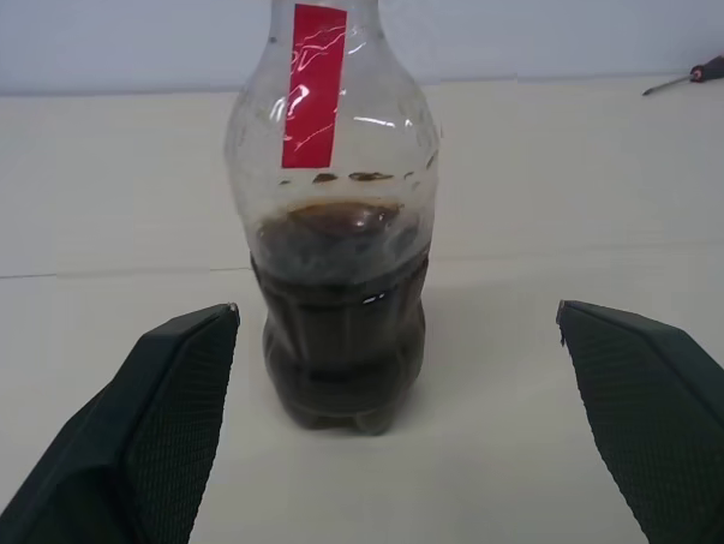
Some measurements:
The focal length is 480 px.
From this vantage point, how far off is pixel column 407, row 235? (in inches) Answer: Around 6 inches.
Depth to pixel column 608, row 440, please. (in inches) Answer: Around 3 inches.
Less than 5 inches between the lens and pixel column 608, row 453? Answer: Yes.
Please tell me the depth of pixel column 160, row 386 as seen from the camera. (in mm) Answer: Around 66 millimeters.
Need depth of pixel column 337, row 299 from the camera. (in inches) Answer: Around 6 inches.
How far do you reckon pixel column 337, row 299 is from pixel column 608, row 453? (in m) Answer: Around 0.08 meters.
